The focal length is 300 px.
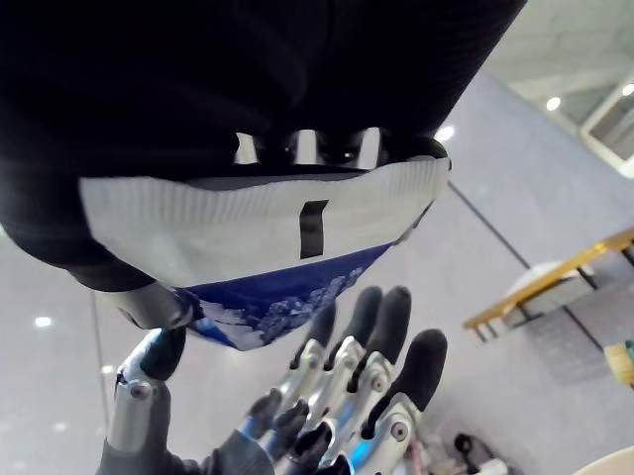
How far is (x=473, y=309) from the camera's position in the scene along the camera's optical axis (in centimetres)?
73.6

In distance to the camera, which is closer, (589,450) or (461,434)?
(589,450)

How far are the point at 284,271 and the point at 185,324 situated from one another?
0.041m

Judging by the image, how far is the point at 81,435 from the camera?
2.764 ft

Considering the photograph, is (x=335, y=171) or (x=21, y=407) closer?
(x=335, y=171)

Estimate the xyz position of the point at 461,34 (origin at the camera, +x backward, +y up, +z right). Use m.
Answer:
(-0.065, 0.046, 0.033)

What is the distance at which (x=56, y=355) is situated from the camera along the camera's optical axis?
91.2 centimetres

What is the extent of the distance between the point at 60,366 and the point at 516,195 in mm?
1311

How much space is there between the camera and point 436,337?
6.78 inches

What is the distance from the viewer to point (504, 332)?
2.192 ft

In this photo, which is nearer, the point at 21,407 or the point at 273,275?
the point at 273,275

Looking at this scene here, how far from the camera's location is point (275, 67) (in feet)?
0.178

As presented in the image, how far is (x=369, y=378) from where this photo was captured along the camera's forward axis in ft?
0.539

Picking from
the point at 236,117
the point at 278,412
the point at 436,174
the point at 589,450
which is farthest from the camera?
the point at 589,450

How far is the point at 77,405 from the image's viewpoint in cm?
87.1

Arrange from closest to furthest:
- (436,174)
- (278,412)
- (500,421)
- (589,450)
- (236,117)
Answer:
(236,117) → (436,174) → (278,412) → (589,450) → (500,421)

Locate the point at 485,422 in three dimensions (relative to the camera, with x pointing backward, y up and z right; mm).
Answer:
(-808, -470, 477)

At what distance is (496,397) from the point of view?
0.745 metres

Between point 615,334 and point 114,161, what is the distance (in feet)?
2.235

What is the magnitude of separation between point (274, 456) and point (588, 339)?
0.616m

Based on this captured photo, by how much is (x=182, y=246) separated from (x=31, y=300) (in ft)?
4.148

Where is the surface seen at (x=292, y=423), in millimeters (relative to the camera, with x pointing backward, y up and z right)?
(-159, -93, -9)

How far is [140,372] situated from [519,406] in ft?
2.777
